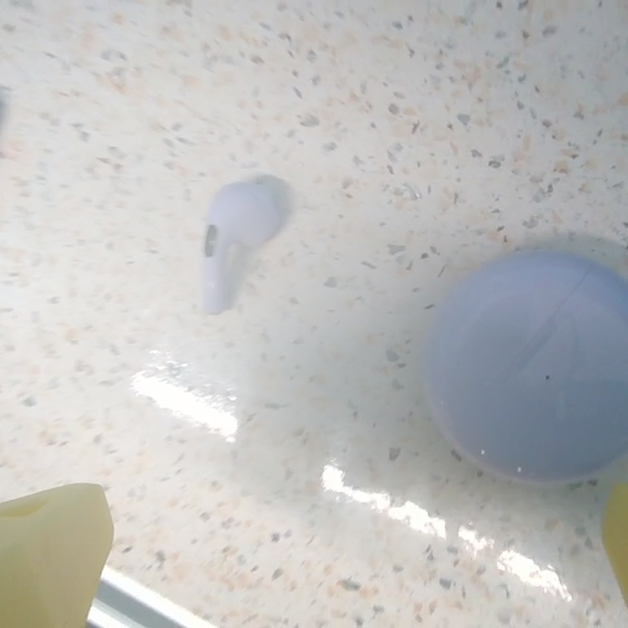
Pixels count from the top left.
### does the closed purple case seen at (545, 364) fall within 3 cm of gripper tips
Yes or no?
No.

